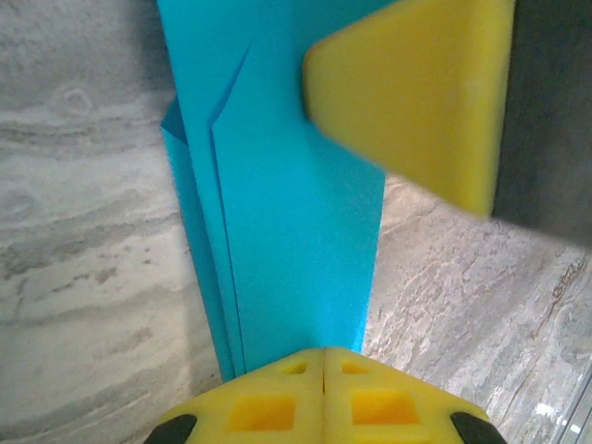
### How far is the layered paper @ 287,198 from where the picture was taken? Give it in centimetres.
Approx. 7.9 centimetres

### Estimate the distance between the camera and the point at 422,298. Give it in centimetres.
Approx. 11.9 centimetres

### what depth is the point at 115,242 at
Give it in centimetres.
Approx. 6.4 centimetres

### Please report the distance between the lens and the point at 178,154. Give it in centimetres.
Approx. 6.7 centimetres

